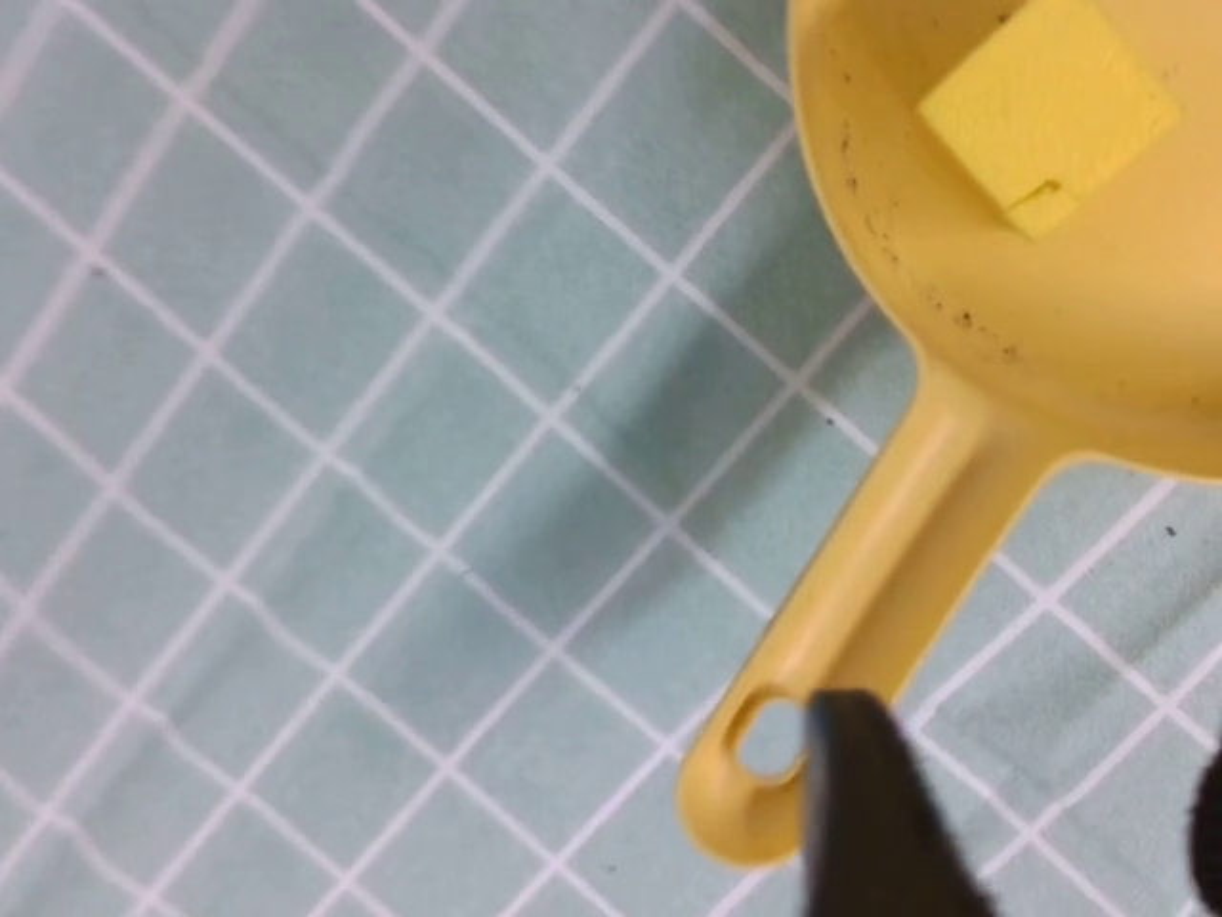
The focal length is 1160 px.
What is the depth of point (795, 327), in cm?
30.4
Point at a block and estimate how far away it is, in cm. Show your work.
Position in the image: (1047, 106)
Edges: (989, 39), (1110, 179)
Span in pixels = √((1110 - 989)² + (179 - 39)²) = 185 px
Real span ≈ 4.2 cm
Distance = focal length × real span / span in pixels = 1160 × 4.2 / 185 = 26.3 cm
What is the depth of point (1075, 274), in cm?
27.6
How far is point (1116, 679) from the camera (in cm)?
30.5
